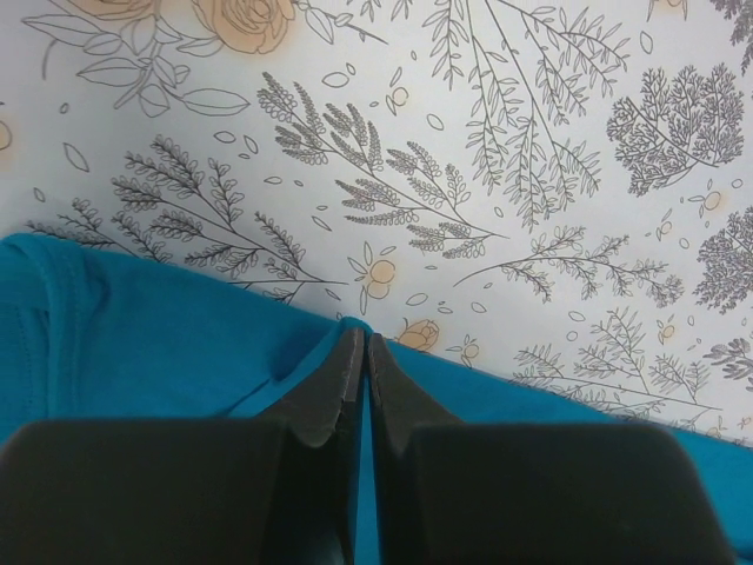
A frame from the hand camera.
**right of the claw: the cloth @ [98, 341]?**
no

